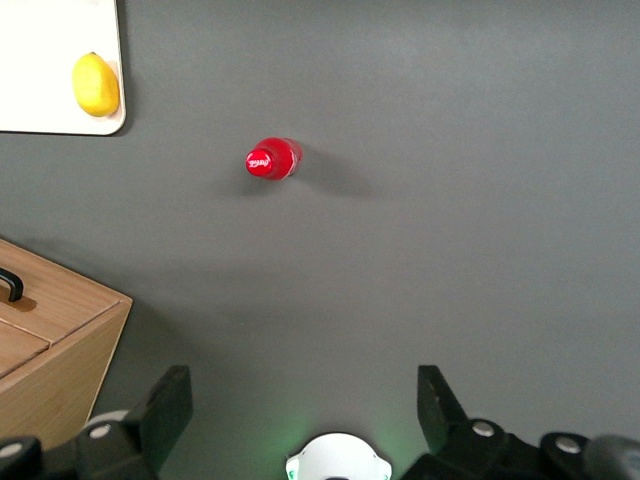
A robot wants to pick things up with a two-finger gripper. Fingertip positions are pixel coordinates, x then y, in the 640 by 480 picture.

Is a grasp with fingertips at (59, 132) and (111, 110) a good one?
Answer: No

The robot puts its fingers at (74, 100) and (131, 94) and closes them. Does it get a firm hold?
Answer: Yes

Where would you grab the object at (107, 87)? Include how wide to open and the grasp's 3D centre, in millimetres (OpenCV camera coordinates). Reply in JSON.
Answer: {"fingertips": [[97, 119], [108, 55]], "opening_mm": 90, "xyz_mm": [-316, -218, 544]}

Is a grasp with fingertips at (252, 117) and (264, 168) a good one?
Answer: No

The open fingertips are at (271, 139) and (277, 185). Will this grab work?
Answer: Yes

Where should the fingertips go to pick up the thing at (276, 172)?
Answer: [[264, 136], [278, 185]]

